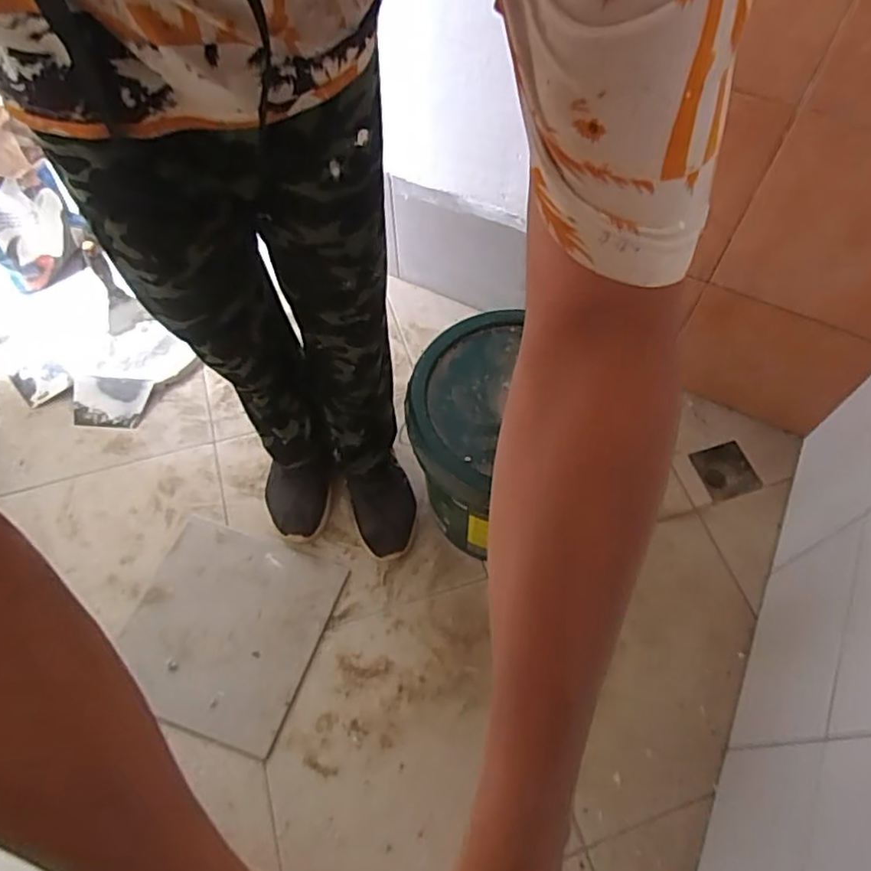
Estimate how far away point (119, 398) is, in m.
1.18
